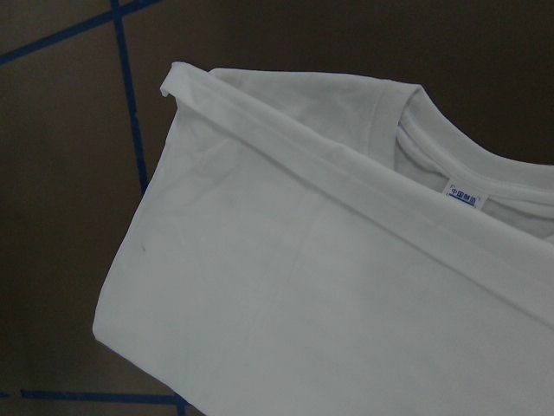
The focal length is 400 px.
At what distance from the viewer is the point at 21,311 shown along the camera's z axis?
47.2cm

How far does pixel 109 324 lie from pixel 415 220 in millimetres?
318

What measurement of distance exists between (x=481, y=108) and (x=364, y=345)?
0.208 metres

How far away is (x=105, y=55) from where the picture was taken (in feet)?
1.315

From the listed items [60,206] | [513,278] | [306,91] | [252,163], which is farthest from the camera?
[60,206]

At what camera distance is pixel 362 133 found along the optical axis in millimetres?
325

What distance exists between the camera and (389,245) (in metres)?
0.325

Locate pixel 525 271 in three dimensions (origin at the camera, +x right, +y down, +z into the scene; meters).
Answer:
(0.179, 0.047, 0.289)

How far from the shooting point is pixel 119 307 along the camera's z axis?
408 millimetres

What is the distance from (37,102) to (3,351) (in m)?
0.305

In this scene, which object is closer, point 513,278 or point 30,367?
point 513,278

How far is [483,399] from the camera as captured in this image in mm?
307

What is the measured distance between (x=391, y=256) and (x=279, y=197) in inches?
4.22

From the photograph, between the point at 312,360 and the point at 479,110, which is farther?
the point at 312,360

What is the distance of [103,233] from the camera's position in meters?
0.422

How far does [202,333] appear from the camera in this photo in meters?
0.383

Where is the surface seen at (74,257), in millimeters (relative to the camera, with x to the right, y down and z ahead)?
(-222, 56, 437)

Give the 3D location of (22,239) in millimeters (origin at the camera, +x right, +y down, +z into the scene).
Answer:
(-295, 38, 460)

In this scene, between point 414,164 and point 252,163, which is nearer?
point 414,164

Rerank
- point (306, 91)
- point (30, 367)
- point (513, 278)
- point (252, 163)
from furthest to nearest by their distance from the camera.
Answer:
1. point (30, 367)
2. point (252, 163)
3. point (306, 91)
4. point (513, 278)

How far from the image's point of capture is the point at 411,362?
324 millimetres

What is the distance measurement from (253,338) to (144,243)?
5.62 inches

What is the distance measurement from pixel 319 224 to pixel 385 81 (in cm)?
12.7
